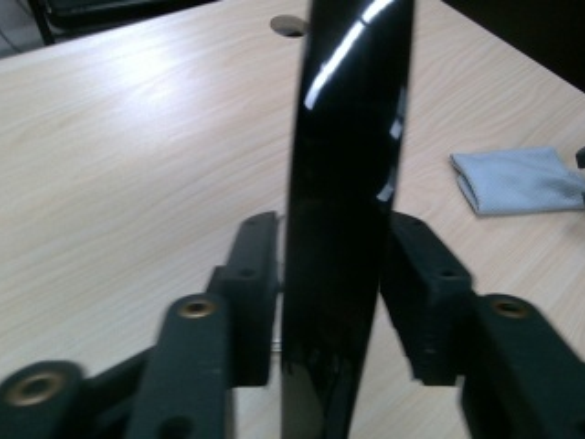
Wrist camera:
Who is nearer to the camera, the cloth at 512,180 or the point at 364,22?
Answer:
the point at 364,22
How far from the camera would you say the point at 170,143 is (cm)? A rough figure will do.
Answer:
I'd say 35 centimeters.
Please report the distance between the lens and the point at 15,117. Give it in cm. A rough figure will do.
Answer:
34 centimeters.
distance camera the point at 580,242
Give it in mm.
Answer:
356 millimeters or so.
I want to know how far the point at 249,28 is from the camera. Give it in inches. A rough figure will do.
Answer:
Maybe 19 inches.
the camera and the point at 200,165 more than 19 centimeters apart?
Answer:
Yes.
